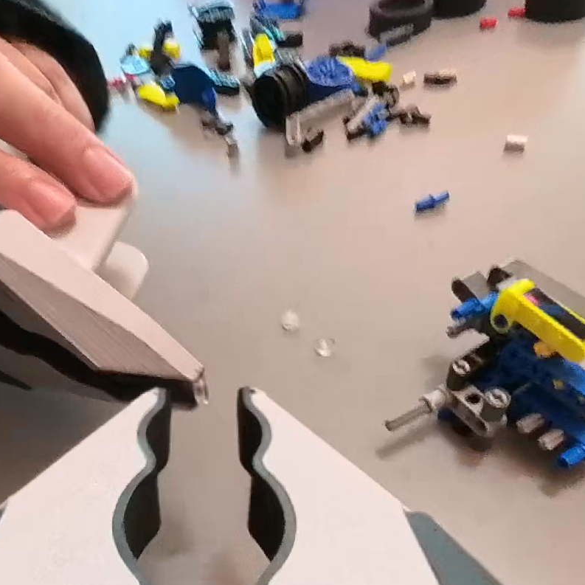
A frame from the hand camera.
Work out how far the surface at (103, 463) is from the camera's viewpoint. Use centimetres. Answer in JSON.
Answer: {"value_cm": 9.6}
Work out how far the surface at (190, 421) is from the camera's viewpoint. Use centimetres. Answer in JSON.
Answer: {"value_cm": 22.0}
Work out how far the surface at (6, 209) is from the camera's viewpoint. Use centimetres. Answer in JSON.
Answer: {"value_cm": 15.1}
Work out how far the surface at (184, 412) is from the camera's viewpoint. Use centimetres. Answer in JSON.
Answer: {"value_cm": 22.3}
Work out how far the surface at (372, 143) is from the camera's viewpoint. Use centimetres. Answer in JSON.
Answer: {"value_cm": 37.6}
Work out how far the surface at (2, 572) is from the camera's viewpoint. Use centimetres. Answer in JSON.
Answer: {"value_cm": 7.0}
